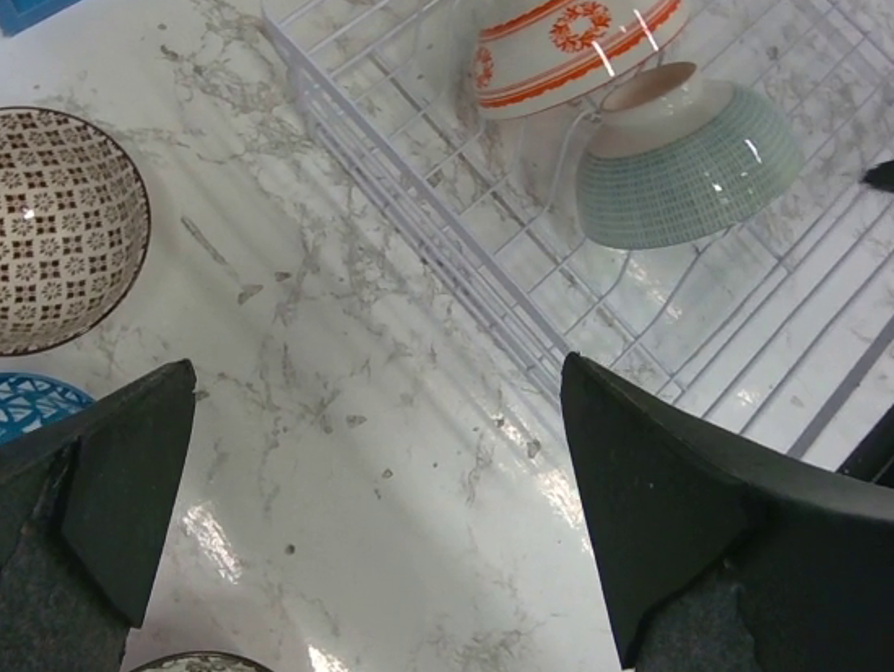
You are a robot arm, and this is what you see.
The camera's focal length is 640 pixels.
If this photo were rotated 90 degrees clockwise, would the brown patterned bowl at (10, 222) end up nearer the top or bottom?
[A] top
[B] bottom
[A]
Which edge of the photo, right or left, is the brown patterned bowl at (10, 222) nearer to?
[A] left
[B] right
[A]
